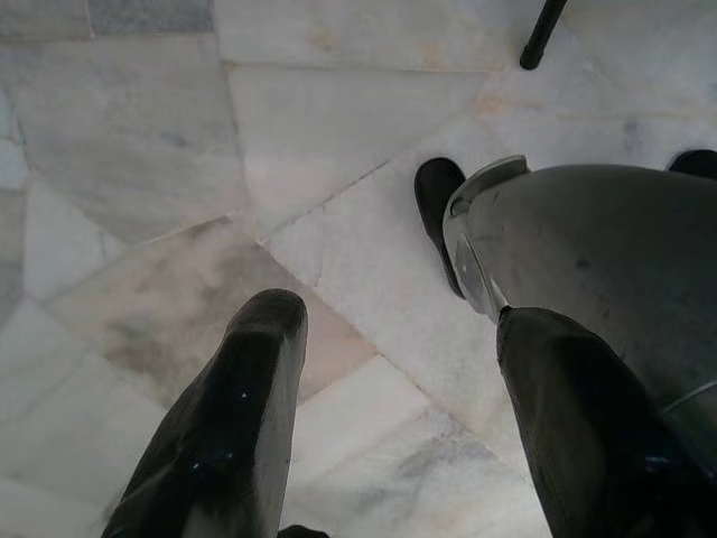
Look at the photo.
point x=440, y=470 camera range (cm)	71.3
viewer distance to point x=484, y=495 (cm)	71.8
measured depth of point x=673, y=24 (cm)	56.1
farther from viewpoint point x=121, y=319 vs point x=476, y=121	point x=121, y=319
